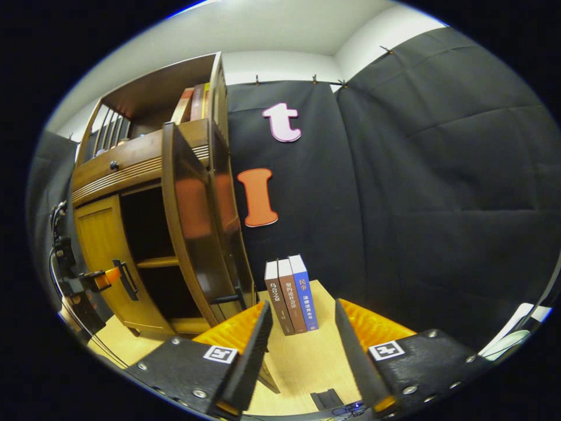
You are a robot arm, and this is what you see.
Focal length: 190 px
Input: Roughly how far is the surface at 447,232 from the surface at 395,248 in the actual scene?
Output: about 31.9 centimetres
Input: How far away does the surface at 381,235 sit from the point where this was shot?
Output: about 84.6 centimetres
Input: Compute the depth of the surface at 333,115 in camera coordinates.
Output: about 98.0 centimetres
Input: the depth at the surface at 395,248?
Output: about 75.5 centimetres
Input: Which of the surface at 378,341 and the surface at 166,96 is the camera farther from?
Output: the surface at 166,96
